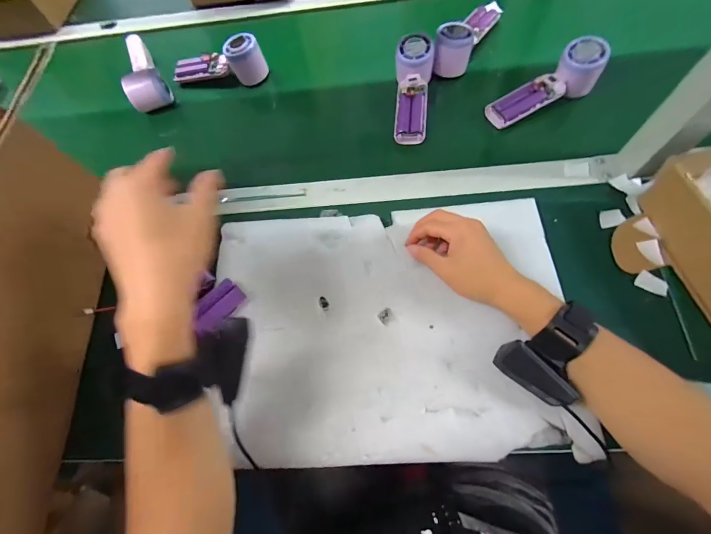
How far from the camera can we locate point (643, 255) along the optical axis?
1.222 ft

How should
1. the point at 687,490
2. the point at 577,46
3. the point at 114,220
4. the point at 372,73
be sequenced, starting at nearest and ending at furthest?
the point at 114,220 < the point at 687,490 < the point at 577,46 < the point at 372,73

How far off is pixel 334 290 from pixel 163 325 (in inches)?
8.10

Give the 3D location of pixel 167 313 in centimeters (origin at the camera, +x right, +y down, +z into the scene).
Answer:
(-12.7, 3.1, 22.3)

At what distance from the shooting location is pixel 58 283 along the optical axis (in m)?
0.348

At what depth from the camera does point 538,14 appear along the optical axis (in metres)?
0.643

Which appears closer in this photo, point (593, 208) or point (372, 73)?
point (593, 208)

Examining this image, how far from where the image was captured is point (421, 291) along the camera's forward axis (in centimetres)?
38.4

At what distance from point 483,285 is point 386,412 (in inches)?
6.37

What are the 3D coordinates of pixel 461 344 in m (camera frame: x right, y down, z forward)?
(0.114, 0.083, 0.355)

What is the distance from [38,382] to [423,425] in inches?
15.07

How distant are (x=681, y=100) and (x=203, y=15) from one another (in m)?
0.795

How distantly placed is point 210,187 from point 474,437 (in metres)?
0.329

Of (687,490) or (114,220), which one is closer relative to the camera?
(114,220)

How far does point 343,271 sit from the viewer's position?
0.407 metres

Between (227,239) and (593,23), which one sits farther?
(593,23)

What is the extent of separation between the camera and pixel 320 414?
1.115 feet

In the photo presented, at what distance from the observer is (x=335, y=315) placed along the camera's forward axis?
0.389 m

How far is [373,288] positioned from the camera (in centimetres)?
39.7

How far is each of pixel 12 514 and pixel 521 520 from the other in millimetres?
533

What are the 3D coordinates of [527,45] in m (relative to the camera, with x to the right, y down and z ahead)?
(0.351, -0.452, 0.675)

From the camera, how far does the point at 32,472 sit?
12.51 inches

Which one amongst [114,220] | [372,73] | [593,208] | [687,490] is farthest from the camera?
[372,73]
